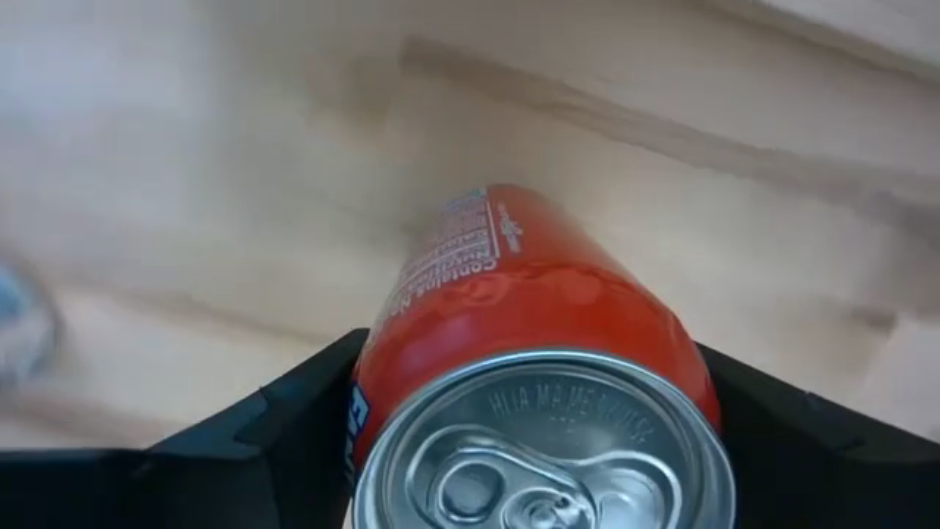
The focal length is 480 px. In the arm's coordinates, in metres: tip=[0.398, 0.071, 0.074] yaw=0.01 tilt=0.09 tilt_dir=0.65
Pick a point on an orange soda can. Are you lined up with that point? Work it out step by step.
Orange soda can: at (514, 296)
Where the gripper would land: (518, 352)
Offset right in the picture ≈ -0.005 m
Offset up in the picture ≈ 0.024 m
Picture right, in the arm's axes = (cos(yaw), sin(yaw)) = (cos(0.01), sin(0.01)) = (1.000, 0.010)
Picture up, in the arm's axes = (-sin(yaw), cos(yaw)) = (-0.010, 1.000)
Move = offset right × picture right + offset up × picture up = -0.005 × (1.000, 0.010) + 0.024 × (-0.010, 1.000) = (-0.005, 0.024) m
Target = tip + move = (0.398, 0.071) + (-0.005, 0.024) = (0.393, 0.095) m
Distance to move = √((-0.005)² + 0.024²) = 0.025 m
Lined up (within 0.02 m)? 0.025 ≥ 0.02, so no
